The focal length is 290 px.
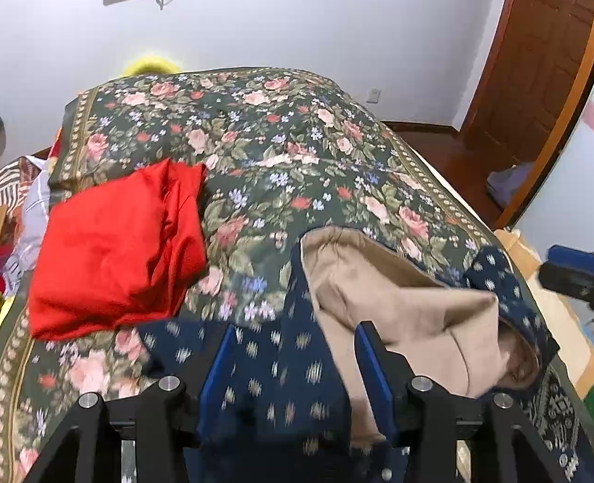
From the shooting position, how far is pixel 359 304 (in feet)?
0.737

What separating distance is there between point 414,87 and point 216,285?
6.218 ft

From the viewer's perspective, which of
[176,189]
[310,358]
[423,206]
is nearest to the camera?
[310,358]

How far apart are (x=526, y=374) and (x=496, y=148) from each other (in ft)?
6.520

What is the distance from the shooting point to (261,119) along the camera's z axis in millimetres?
507

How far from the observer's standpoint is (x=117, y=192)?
0.969 feet

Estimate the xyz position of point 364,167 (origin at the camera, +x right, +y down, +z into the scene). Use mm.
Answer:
(105, -116, 432)

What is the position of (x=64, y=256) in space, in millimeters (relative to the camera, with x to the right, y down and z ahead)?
(-268, 13, 250)

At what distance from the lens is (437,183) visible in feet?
1.686

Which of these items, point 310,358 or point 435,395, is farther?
point 310,358

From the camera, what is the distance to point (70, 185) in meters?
0.361

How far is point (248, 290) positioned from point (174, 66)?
1265 millimetres

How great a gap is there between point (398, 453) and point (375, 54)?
1747 mm

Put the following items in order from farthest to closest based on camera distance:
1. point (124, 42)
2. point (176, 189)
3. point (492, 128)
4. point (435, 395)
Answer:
point (492, 128) > point (124, 42) > point (176, 189) > point (435, 395)

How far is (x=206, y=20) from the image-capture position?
0.946 meters

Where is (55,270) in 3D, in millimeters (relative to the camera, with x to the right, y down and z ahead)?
(-274, 28, 239)

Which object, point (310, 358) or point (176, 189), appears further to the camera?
point (176, 189)

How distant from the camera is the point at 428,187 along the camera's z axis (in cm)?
49.5

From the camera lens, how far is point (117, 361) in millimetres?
242

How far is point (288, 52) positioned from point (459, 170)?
1.250 metres

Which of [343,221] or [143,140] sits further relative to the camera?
[143,140]

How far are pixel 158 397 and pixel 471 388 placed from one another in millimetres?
190

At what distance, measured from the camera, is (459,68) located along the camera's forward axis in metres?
1.535
